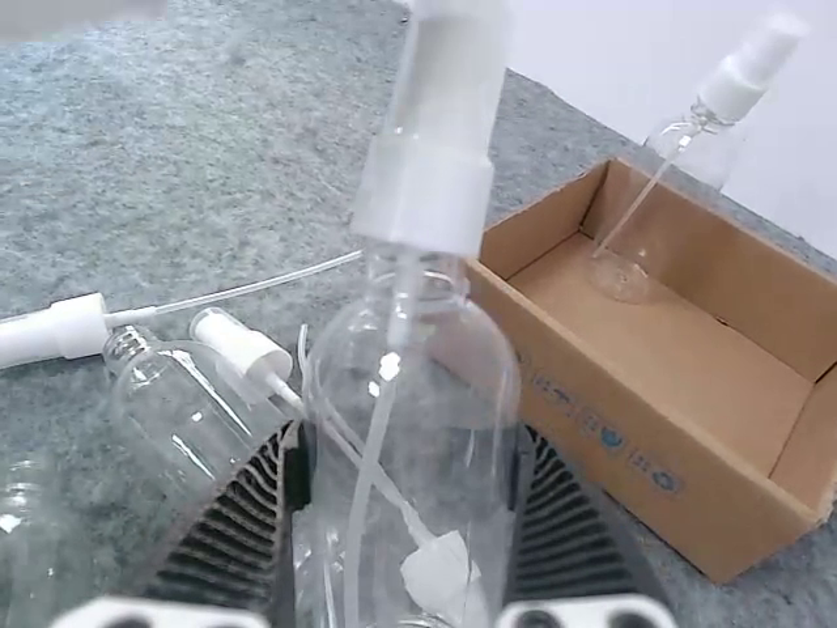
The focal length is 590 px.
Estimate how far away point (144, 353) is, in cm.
22.4
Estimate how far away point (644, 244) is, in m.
0.30
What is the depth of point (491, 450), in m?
0.12
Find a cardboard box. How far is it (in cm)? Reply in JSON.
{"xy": [689, 399], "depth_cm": 27.7}
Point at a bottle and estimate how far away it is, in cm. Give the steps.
Pixel: (699, 143)
Edge pixels: (653, 130), (729, 171)
Span in the image = √((729 - 653)² + (171 - 130)²) = 86 px
Physical span ≈ 4.0 cm
Distance from the camera = focal length · physical span / span in the image = 590 · 4.0 / 86 = 27.4 cm
